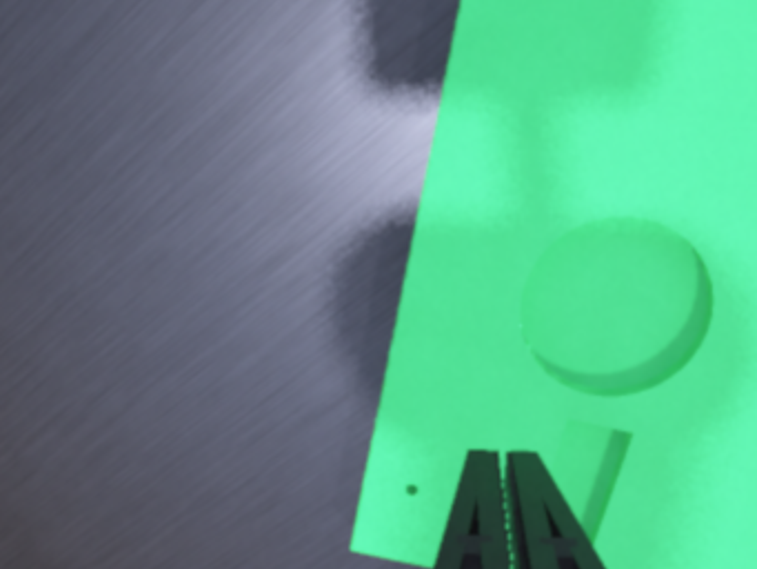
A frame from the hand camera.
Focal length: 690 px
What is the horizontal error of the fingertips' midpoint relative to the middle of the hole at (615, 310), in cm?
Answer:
3.4
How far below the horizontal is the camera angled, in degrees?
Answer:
71
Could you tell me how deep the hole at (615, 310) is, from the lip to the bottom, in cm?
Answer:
0.5
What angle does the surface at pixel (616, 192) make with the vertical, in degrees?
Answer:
90
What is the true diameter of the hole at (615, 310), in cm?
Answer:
5.2
